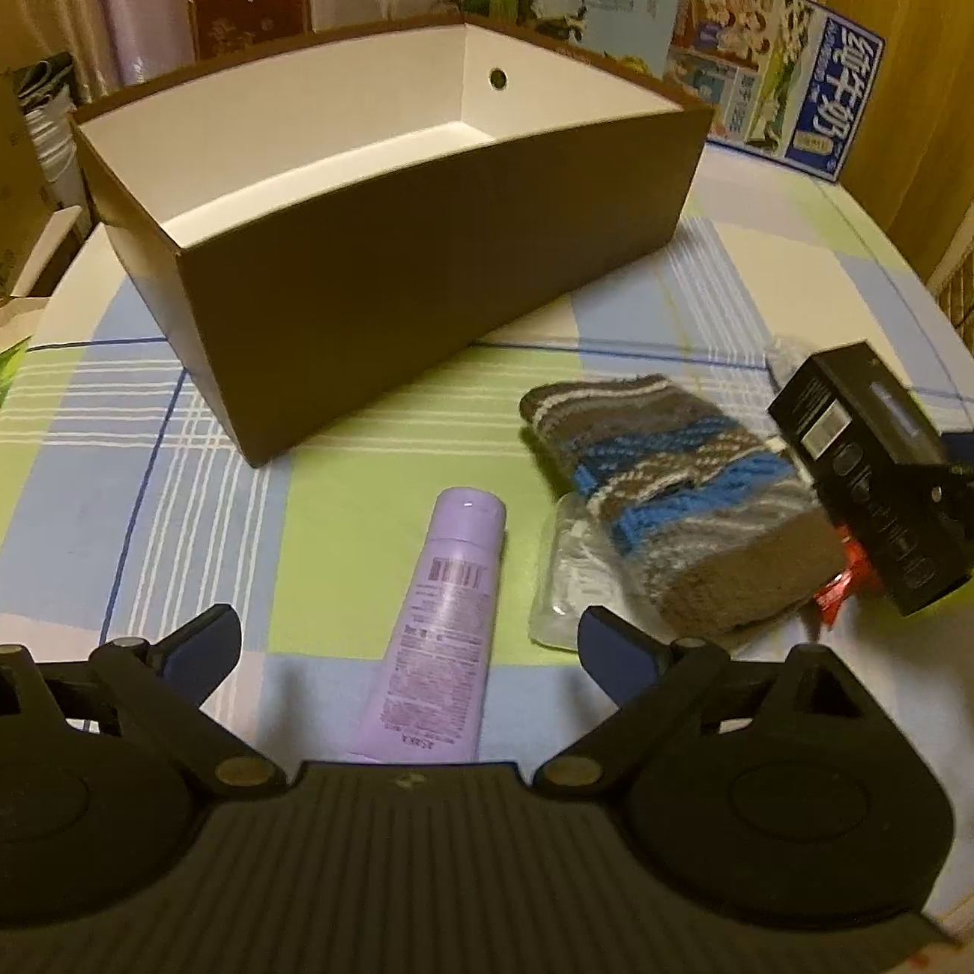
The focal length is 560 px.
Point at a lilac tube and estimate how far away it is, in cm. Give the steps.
Position in the image: (422, 715)
Edge pixels: (398, 618), (489, 646)
Span in pixels = √((489 - 398)² + (646 - 618)²) = 95 px
Real span ≈ 3.4 cm
Distance = focal length × real span / span in pixels = 560 × 3.4 / 95 = 20.0 cm
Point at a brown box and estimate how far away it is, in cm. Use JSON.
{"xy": [321, 214], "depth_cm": 17.0}
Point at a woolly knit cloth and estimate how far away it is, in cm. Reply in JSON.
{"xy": [717, 529], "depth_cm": 16.7}
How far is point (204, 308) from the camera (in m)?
0.169
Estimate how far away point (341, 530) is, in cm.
23.3
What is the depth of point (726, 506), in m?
0.175
